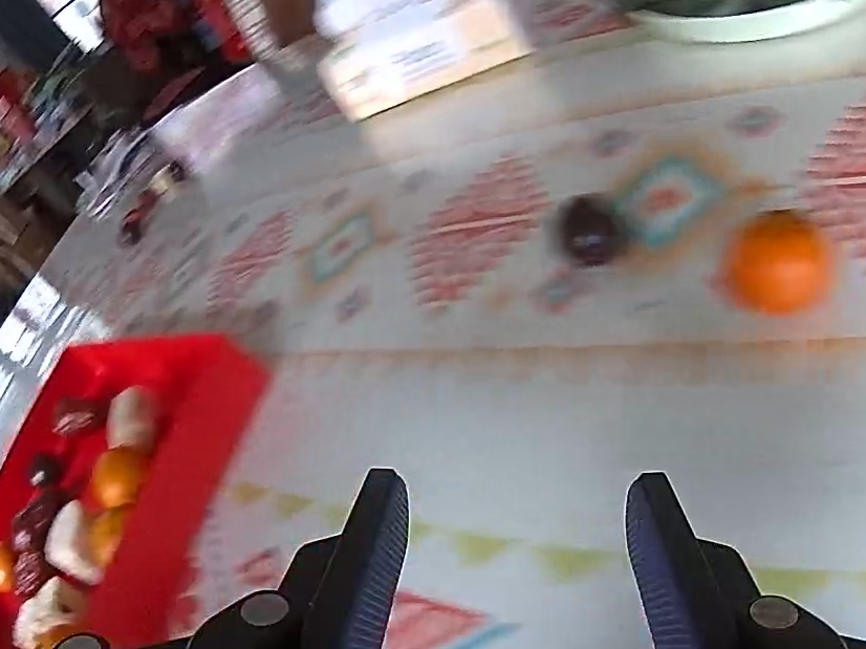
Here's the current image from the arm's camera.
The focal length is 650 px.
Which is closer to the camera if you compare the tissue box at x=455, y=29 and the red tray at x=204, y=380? the red tray
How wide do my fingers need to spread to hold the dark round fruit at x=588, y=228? 0.023 m
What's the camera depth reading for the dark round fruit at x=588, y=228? 0.229 m
